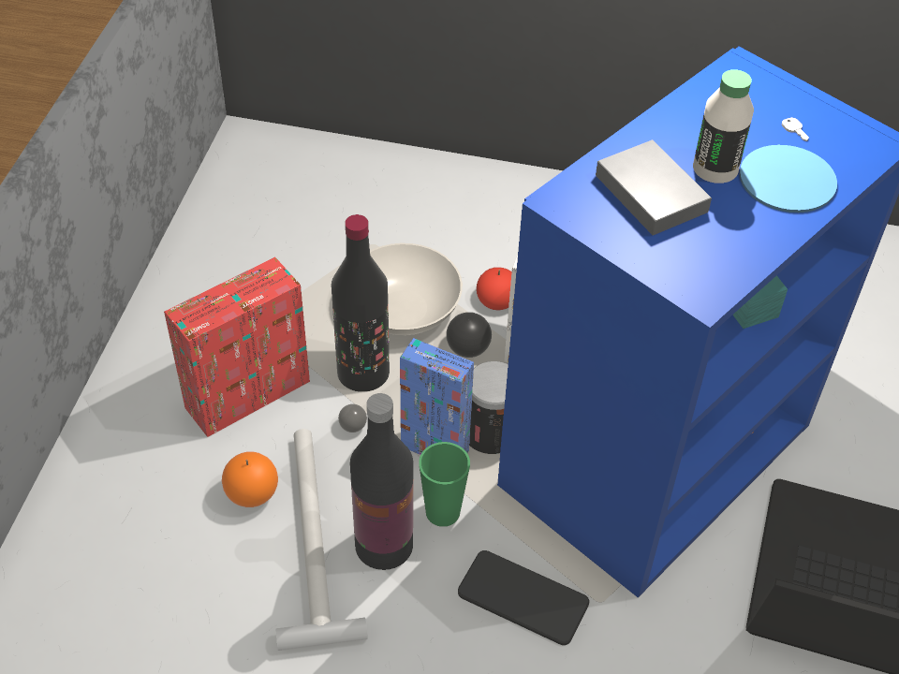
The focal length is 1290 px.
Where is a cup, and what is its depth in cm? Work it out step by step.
Location: (444, 469)
Opposite edges: (421, 484), (465, 484)
Apparent span = 465 − 421 = 44 px
True span ≈ 5.6 cm
Depth = focal length × true span ÷ apparent span = 1290 × 5.6 ÷ 44 = 164.2 cm
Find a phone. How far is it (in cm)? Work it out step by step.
Location: (523, 597)
Opposite edges: (468, 571), (580, 623)
Apparent span = √((580 − 468)² + (623 − 571)²) = 123 px
True span ≈ 15.6 cm
Depth = focal length × true span ÷ apparent span = 1290 × 15.6 ÷ 123 = 163.6 cm
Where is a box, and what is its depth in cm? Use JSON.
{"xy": [434, 397], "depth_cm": 167.4}
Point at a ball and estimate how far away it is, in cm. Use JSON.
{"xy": [352, 417], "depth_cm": 178.2}
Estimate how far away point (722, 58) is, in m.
1.530
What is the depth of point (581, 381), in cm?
146.7
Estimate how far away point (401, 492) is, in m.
1.550
